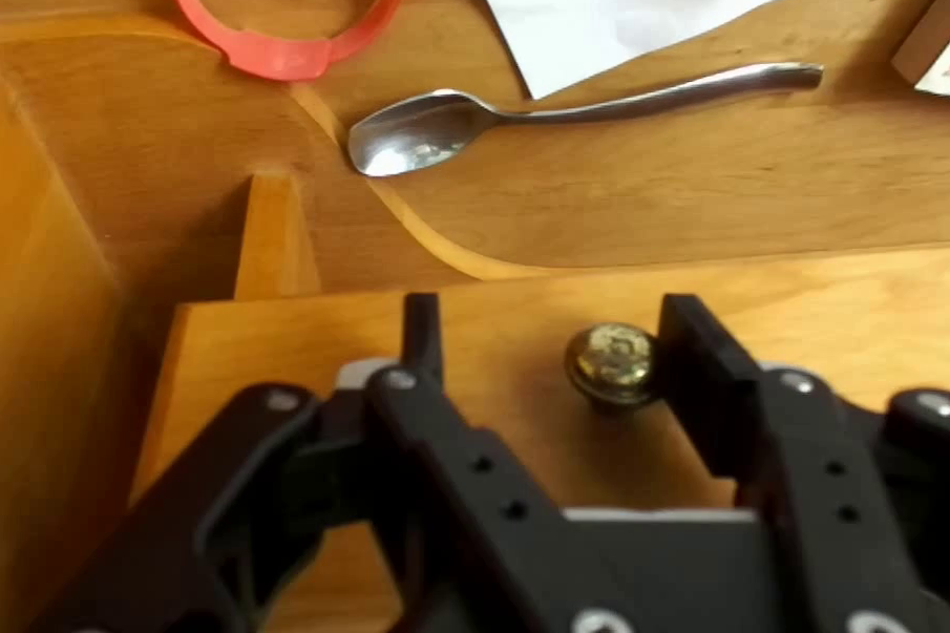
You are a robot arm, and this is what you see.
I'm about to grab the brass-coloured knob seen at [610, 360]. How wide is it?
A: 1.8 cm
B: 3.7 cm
A

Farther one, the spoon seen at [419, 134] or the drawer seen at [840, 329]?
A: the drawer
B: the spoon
B

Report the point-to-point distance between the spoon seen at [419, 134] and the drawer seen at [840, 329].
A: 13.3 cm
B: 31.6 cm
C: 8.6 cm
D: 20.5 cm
D

